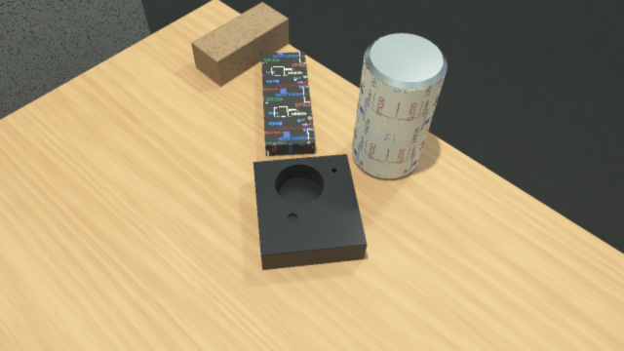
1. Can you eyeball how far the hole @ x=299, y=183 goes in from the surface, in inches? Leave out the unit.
0.8
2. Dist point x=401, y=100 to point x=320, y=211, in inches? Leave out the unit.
4.4
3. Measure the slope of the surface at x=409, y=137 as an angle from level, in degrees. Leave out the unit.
90
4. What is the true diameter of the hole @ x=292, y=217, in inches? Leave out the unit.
0.3
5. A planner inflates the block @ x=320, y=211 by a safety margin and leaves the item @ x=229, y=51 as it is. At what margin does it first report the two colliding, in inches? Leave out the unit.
5.1
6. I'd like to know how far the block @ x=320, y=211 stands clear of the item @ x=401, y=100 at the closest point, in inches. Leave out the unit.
0.5
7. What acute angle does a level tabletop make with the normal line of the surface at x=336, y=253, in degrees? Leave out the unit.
0
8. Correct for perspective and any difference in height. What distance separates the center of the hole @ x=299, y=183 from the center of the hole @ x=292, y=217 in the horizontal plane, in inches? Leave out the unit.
1.4
